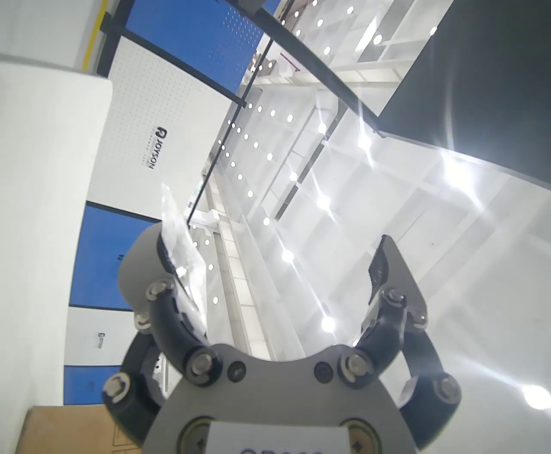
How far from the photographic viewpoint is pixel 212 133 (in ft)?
6.477

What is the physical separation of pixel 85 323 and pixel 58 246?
11.612ft

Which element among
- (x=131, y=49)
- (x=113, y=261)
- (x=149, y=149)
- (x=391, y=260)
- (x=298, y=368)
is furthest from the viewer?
(x=113, y=261)

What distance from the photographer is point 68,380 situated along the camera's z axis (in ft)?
9.455

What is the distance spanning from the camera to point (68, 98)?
5.83 inches

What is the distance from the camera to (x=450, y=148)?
311 millimetres

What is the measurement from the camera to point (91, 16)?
1137mm

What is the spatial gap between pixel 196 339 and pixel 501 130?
421 mm

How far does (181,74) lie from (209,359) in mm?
2206

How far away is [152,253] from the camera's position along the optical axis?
87 mm

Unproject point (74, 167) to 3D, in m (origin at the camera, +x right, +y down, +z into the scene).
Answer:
(-0.222, -0.063, 0.207)

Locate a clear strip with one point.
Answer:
[183,258]

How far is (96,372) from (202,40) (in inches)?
183.57

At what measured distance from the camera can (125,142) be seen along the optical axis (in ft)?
5.822

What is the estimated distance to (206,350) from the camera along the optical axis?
0.202 feet

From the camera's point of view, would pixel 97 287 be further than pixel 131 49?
Yes

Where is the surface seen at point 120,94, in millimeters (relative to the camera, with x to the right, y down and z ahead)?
(-1310, -1075, 1583)

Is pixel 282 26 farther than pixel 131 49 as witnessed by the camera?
No
